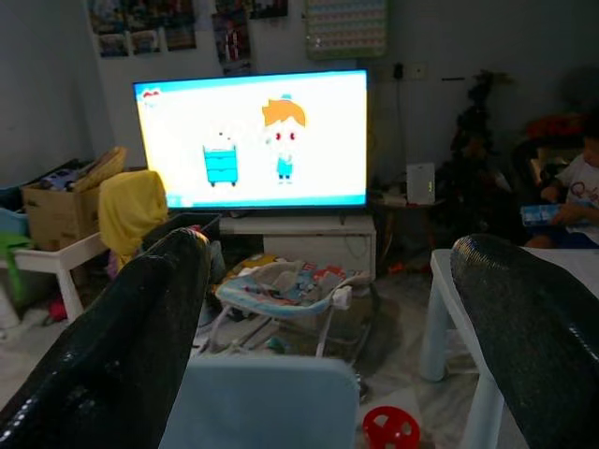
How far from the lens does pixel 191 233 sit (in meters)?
0.10

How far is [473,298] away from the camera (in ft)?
0.30

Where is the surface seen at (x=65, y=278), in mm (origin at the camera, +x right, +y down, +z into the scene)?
(-885, 237, 1458)

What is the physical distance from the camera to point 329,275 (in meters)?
1.51

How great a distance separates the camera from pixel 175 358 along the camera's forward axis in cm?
7.6

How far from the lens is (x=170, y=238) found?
0.09 meters

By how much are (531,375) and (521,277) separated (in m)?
0.02

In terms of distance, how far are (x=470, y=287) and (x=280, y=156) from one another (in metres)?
1.78

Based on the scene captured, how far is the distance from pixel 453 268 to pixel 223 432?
45.7 cm

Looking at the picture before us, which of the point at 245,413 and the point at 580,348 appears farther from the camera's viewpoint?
the point at 245,413

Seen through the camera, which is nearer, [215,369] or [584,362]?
[584,362]

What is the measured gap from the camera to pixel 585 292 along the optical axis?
6.8 centimetres

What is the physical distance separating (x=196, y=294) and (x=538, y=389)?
71 millimetres

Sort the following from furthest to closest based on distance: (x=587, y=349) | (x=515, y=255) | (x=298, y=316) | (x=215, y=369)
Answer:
(x=298, y=316)
(x=215, y=369)
(x=515, y=255)
(x=587, y=349)

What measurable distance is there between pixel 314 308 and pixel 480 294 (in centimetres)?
102.3

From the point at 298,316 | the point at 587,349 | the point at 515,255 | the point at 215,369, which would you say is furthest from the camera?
the point at 298,316

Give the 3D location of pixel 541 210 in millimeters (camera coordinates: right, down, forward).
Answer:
(780, -21, 1210)

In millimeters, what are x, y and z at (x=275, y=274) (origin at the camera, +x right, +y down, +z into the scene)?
(-84, 222, 1465)

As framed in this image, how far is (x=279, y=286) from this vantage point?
144.5 centimetres

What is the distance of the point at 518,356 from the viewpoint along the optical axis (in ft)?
0.25

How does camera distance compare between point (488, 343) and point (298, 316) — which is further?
point (298, 316)

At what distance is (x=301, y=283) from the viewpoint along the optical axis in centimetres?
151.4

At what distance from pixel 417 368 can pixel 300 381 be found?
0.98m
